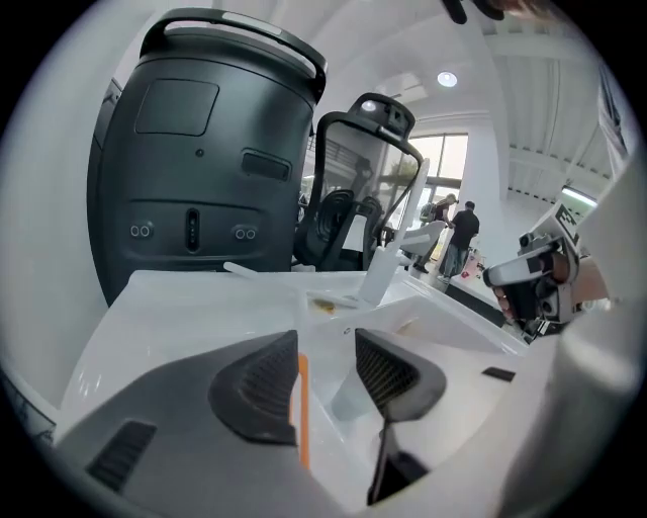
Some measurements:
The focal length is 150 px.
Between pixel x=232, y=306 and pixel x=445, y=138, which is at greater depth? Answer in JSON.
Answer:
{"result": "pixel x=445, y=138"}
Can you estimate how far pixel x=425, y=146 is from the black machine located at x=201, y=152, in inches? Answer in JSON.
Answer:
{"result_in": 245.3}
What distance is pixel x=275, y=141 from the camera at, in inches? Answer in JSON.
Answer:
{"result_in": 11.4}
How far are pixel x=275, y=141 and pixel x=232, y=306 from each other, in inches? Answer in JSON.
Answer:
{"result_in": 13.6}
What's the camera depth reading for pixel x=425, y=146, in inches? Answer in JSON.
Answer:
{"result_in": 153.8}
please estimate depth for the black machine located at x=201, y=152
Report lengths in inches. Answer in JSON.
Answer:
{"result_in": 8.3}
What's the z-distance of pixel x=279, y=264 from the camera, in inches? Answer in JSON.
Answer:
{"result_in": 17.0}
depth check: pixel x=210, y=228 vs pixel x=243, y=271, which is farther
Answer in JSON.
Answer:
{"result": "pixel x=210, y=228"}
